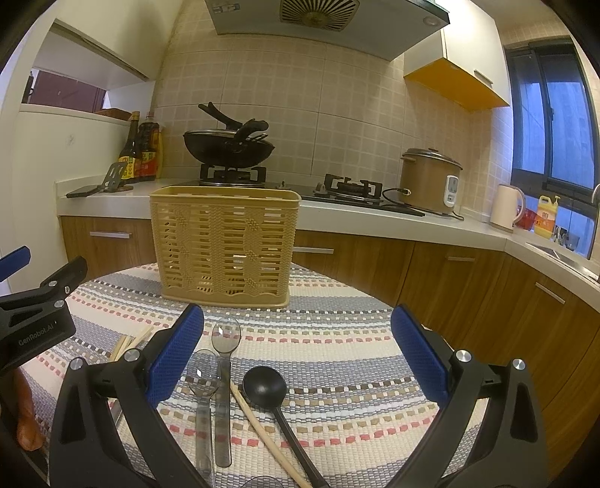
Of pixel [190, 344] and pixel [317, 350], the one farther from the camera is pixel [317, 350].
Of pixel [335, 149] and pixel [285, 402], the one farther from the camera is pixel [335, 149].
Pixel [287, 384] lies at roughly 188 mm from the camera.
